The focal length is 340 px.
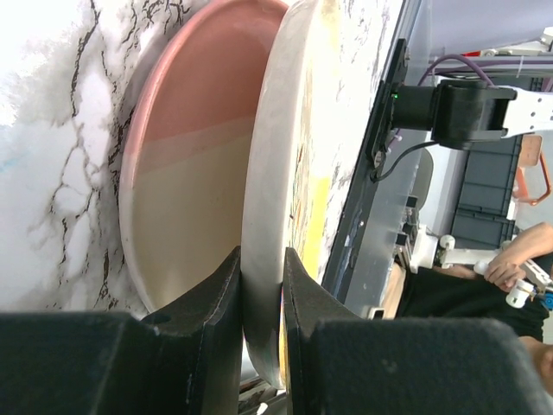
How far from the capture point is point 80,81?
0.380 ft

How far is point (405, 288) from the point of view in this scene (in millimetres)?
1222

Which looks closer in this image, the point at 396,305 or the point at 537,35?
the point at 537,35

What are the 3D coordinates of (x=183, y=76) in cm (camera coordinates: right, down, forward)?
(-4.1, -5.8, 14.4)

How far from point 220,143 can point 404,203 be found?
2.653 feet

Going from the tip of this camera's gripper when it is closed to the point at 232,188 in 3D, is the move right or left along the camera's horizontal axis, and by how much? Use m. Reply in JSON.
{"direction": "left", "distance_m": 0.020}

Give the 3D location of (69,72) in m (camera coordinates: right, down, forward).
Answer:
(-0.070, -0.047, 0.112)

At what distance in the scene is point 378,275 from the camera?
769 mm

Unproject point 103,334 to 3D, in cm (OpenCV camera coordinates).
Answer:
(-1.7, 1.2, 3.3)

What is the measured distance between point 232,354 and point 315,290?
0.028 m

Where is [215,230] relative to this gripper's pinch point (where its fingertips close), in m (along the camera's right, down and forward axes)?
(-0.029, -0.008, 0.039)

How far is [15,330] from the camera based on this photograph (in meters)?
0.033

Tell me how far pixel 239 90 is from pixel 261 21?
4.1 cm

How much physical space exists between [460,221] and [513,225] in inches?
11.80

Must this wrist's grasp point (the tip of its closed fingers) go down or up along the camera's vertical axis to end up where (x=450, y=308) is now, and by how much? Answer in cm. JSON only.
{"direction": "down", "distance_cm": 30.9}

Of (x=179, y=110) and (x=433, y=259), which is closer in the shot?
(x=179, y=110)

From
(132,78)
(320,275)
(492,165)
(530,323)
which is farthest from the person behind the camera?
(492,165)

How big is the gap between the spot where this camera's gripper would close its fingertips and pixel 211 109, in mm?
75

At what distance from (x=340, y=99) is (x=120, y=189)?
261mm

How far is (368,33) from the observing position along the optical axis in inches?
14.76

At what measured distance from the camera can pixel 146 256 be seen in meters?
0.149

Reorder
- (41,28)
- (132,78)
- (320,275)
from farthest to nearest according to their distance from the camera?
(320,275)
(132,78)
(41,28)

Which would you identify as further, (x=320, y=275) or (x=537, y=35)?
(x=537, y=35)

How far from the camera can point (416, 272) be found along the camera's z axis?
1.181 meters

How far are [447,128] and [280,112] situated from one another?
419 millimetres

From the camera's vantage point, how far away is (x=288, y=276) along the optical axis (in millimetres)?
106

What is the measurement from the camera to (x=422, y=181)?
1.329 metres
